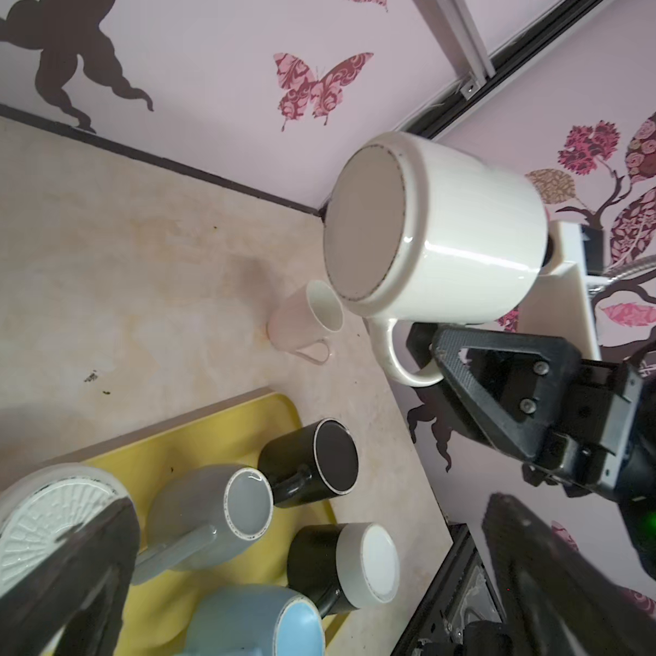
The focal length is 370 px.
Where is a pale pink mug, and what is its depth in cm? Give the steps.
Location: (300, 318)
Opposite edges: (293, 354), (321, 281)
Size in the image = √((321 − 293)² + (354 − 281)²) = 78 px
Physical size ≈ 11.2 cm
Depth = focal length × physical size ÷ size in the image = 370 × 11.2 ÷ 78 = 53.1 cm
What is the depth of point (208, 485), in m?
0.310
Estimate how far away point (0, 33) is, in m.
0.378
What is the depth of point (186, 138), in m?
0.586
